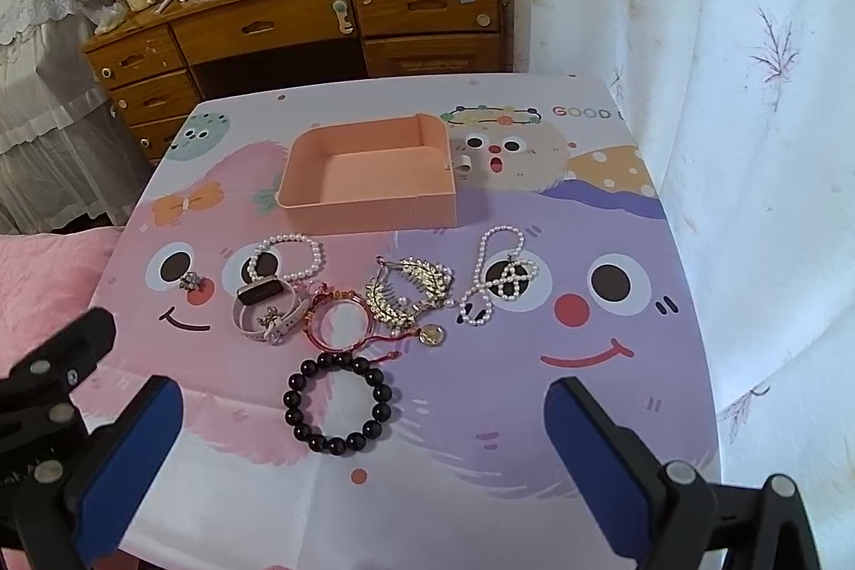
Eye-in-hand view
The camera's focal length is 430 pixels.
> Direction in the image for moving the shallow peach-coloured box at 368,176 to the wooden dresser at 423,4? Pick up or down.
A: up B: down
A
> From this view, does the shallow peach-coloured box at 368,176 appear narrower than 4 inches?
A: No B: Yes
A
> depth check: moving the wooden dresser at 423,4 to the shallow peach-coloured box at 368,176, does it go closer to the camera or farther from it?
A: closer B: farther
A
